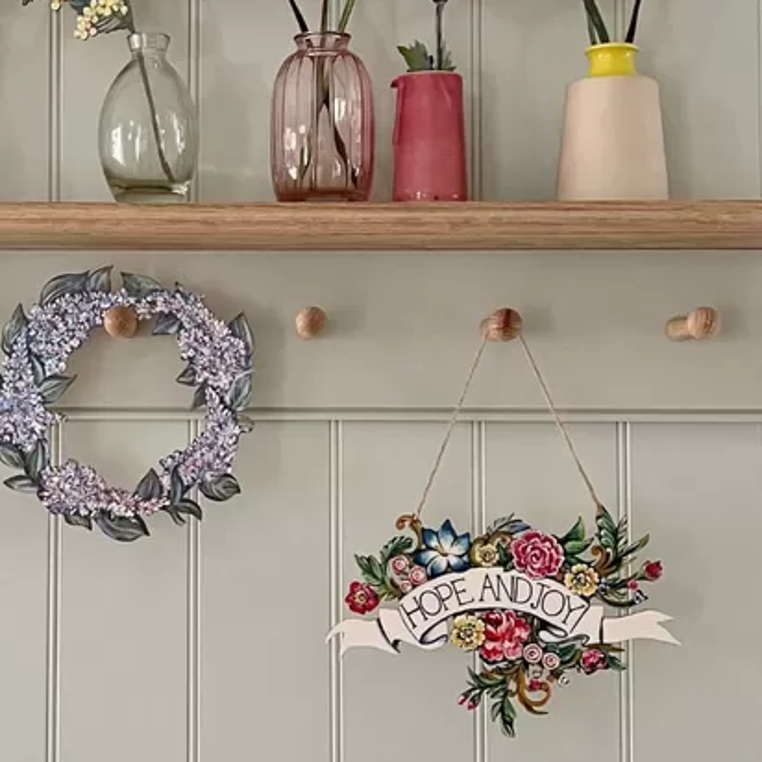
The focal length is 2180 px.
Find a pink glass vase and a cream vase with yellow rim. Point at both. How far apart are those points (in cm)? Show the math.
Pink glass vase: pixel (322, 122), depth ~ 158.7 cm
Cream vase with yellow rim: pixel (613, 132), depth ~ 158.6 cm
Offset across the image ~ 21.1 cm
Depth offset = 158.7 - 158.6 = 0.1 cm
Straight-line distance = sqrt(offset across the image**2 + depth offset**2) = sqrt(21.1**2 + 0.1**2) = 21.1 cm
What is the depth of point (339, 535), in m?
1.649
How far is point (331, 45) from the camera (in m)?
1.598
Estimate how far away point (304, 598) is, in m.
1.649
